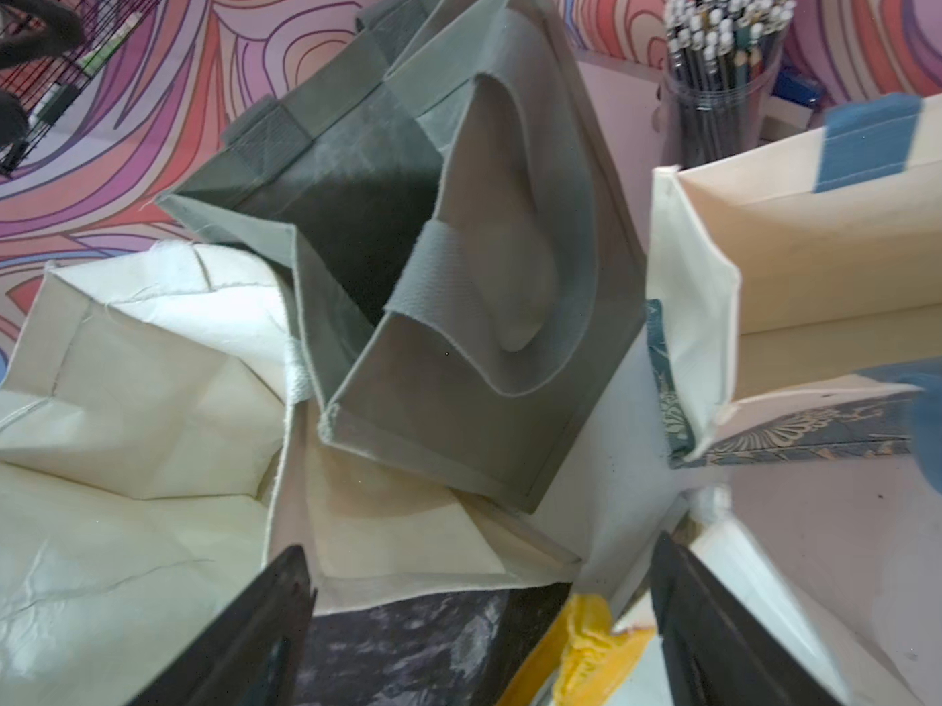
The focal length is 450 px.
Looking at this frame, should the TCP go left to align with the canvas bag at column 100, row 496? yes
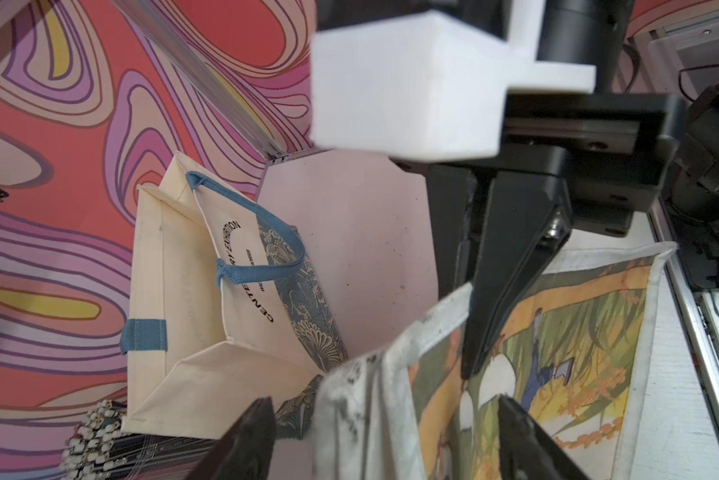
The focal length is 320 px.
Looking at this frame, should the TCP go left to align with the bag at column 227, row 334? yes
